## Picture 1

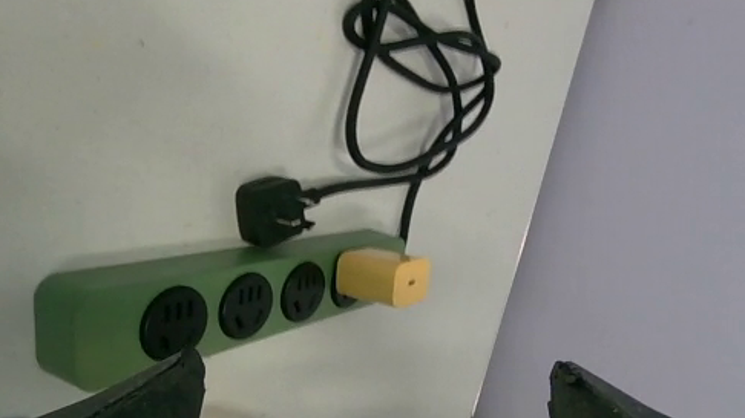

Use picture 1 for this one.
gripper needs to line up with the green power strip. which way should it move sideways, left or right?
left
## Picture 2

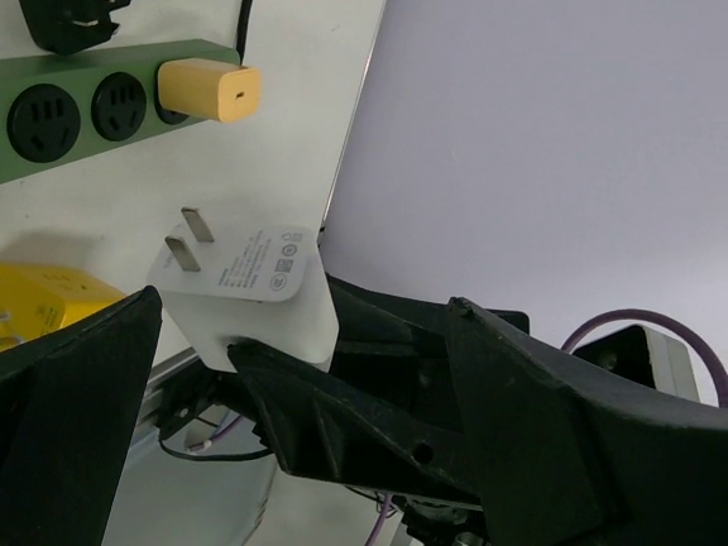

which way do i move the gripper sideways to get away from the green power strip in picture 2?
right
